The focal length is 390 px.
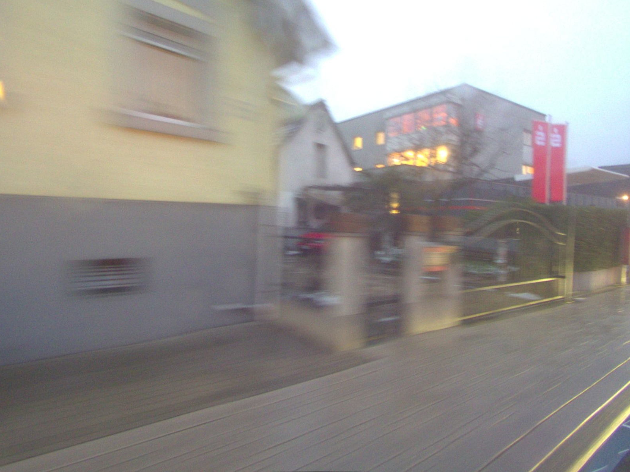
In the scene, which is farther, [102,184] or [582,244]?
[582,244]

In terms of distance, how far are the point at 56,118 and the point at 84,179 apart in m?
0.61

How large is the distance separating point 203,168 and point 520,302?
647cm

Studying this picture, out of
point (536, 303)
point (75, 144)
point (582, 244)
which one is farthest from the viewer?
point (582, 244)

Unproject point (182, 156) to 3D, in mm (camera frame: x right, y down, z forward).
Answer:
(-1607, -930, 4739)

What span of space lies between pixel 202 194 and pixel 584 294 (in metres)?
8.85

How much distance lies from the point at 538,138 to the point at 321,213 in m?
11.3

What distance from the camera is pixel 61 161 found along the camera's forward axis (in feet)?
12.9

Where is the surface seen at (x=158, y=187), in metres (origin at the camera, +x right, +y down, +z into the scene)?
(-1.83, -0.54, 4.58)

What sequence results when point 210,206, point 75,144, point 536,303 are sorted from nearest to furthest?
point 75,144, point 210,206, point 536,303

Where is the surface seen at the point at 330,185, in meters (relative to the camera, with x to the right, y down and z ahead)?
(0.68, -2.07, 16.50)

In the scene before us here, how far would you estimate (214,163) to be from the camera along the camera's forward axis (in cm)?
502

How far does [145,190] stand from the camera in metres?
4.44

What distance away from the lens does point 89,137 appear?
13.3ft

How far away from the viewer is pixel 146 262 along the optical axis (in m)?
4.42

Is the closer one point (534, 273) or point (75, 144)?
point (75, 144)

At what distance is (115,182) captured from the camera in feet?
13.9

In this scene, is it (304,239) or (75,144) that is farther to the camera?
(304,239)

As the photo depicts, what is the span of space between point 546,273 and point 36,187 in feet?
30.5

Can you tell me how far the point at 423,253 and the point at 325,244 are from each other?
1.53 metres

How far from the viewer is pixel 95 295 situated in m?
4.16

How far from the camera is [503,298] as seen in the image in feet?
26.1

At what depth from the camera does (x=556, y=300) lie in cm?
813
